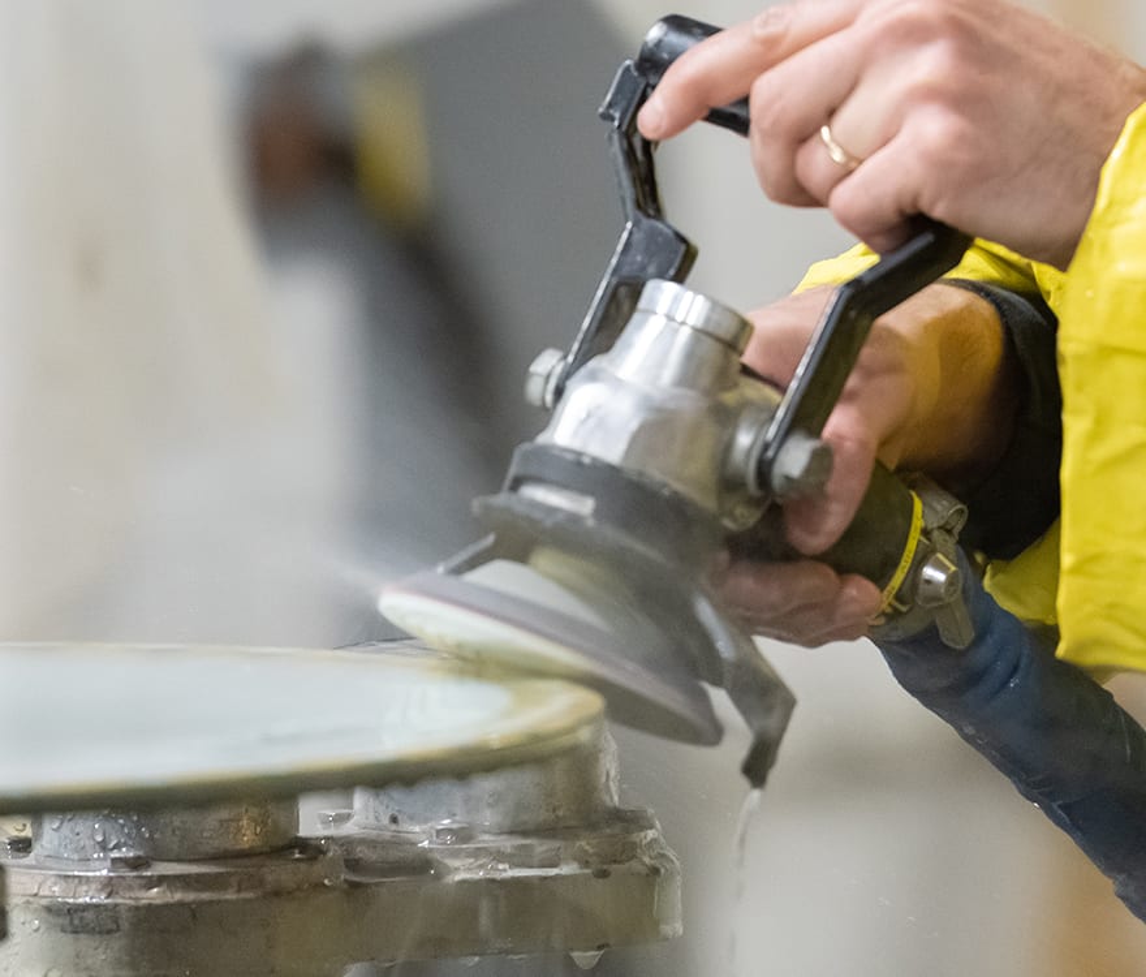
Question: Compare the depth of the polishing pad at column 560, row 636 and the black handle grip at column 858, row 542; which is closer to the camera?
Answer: The polishing pad

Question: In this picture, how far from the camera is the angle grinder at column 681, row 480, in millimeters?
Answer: 793 mm

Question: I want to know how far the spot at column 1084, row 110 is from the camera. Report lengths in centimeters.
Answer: 88.0 cm

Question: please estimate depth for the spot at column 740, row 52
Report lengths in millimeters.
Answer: 878 mm

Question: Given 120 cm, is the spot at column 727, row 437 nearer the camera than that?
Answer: Yes

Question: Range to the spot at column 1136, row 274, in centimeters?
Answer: 84.1 cm

